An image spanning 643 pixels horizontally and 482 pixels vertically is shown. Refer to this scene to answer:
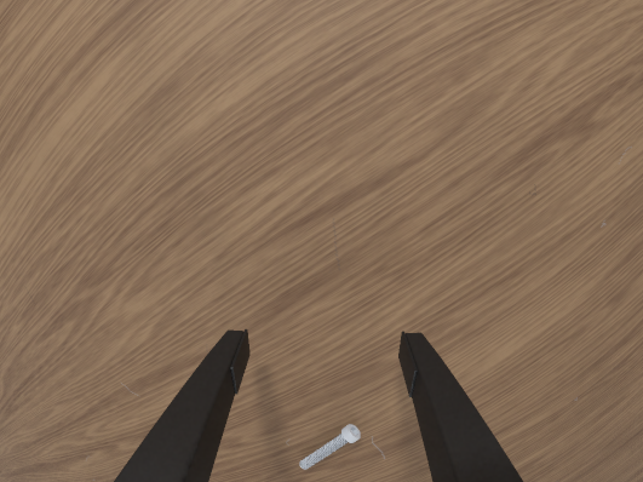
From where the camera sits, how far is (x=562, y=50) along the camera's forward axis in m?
0.105

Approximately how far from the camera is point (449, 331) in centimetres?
14.1

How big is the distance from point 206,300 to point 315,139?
0.079 metres

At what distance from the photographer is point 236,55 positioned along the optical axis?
111 millimetres

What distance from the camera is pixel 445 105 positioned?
0.115 m

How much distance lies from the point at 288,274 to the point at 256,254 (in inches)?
0.58

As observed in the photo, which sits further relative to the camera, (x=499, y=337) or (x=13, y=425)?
(x=13, y=425)

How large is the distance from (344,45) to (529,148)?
81 millimetres

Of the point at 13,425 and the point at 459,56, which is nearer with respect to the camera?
the point at 459,56

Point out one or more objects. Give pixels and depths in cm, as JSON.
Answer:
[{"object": "bolt", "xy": [331, 446], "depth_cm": 15.4}]

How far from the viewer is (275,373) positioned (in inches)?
5.85

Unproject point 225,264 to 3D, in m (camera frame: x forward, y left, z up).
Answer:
(0.134, 0.038, -0.009)

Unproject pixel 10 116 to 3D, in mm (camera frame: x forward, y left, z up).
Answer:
(115, 153, 60)

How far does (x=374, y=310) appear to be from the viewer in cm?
13.8

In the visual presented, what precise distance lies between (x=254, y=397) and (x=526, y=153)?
161 millimetres

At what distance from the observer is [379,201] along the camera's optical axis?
4.94 inches

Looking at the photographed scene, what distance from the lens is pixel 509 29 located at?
0.104 m
